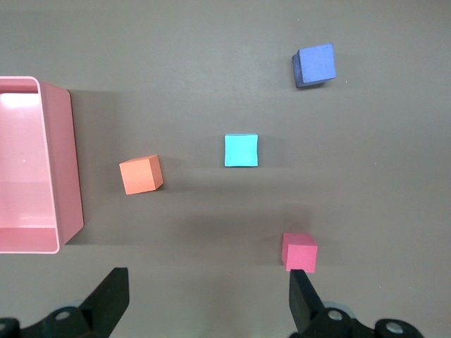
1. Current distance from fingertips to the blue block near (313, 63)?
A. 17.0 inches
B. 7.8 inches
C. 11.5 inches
A
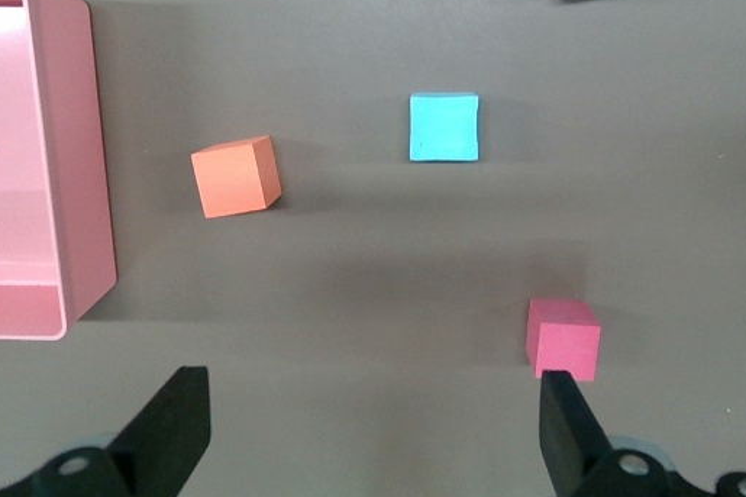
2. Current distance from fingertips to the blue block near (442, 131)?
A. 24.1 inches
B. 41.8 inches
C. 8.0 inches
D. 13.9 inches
D
